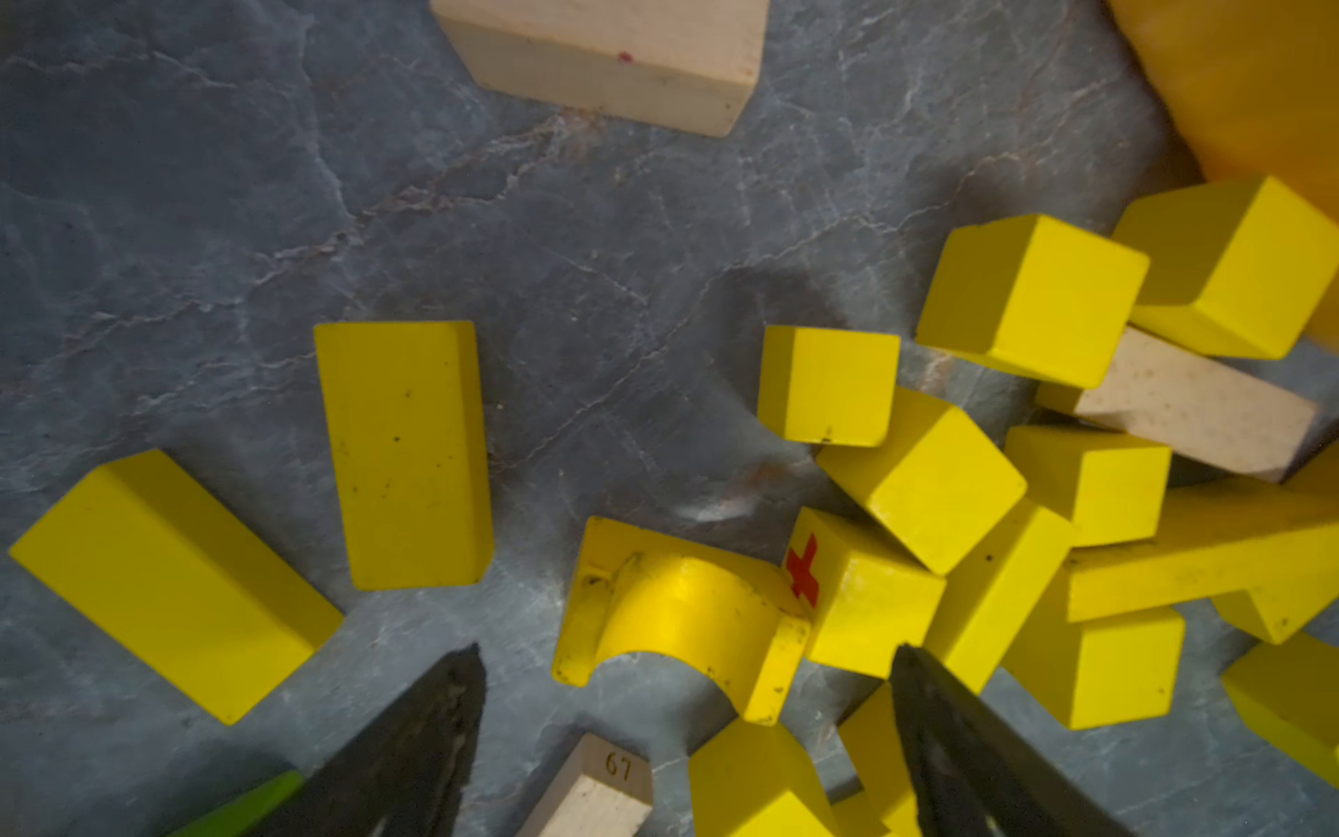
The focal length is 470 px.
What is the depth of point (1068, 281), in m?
0.102
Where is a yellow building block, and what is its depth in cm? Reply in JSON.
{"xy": [141, 550], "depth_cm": 10.8}
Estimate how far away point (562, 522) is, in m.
0.133
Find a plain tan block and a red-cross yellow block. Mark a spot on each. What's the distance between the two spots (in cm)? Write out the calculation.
Plain tan block: pixel (653, 62), depth ≈ 8.7 cm
Red-cross yellow block: pixel (867, 594), depth ≈ 11.4 cm
Difference in the image plane ≈ 11.3 cm
Depth difference = 11.4 - 8.7 = 2.7 cm
Total distance = √(difference in the image plane² + depth difference²) = √(11.3² + 2.7²) = 11.6 cm
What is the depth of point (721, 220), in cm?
12.1
